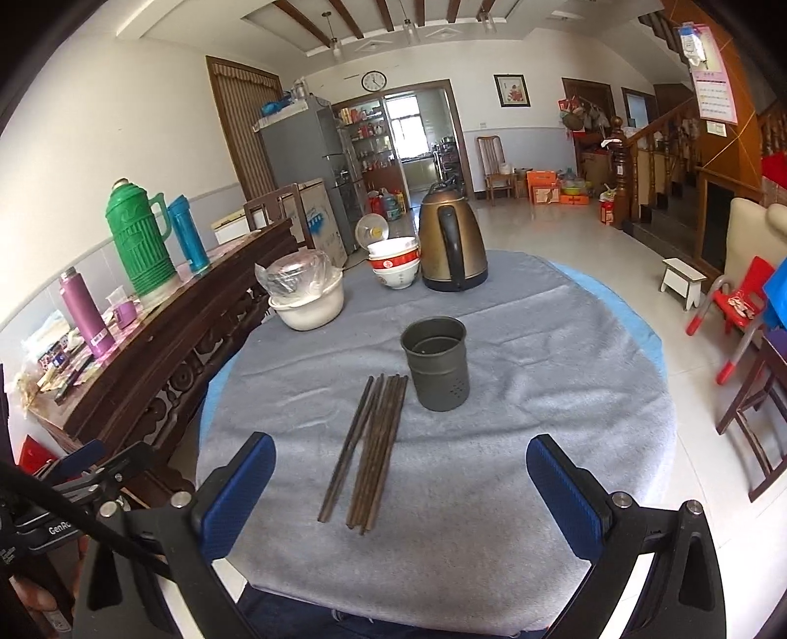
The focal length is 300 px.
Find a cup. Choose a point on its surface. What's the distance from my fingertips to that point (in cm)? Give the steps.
Where the fingertips would meet: pixel (400, 430), depth ≈ 12.9 cm
Cup: pixel (433, 342), depth ≈ 40.2 cm
Forward = object depth - fingertip depth = 40.2 - 12.9 = 27.3 cm
Right of the fingertips ≈ 4.5 cm
Down from the fingertips ≈ -4.2 cm
Straight-line distance = sqrt(forward^2 + right^2 + down^2) = sqrt(27.3^2 + 4.5^2 + (-4.2)^2) = 28.0 cm
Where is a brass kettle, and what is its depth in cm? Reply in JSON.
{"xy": [449, 234], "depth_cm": 52.5}
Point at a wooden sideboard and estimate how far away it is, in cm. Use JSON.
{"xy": [146, 393], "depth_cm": 40.9}
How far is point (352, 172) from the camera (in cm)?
326.4
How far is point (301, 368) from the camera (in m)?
0.541
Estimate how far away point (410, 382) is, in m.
0.450
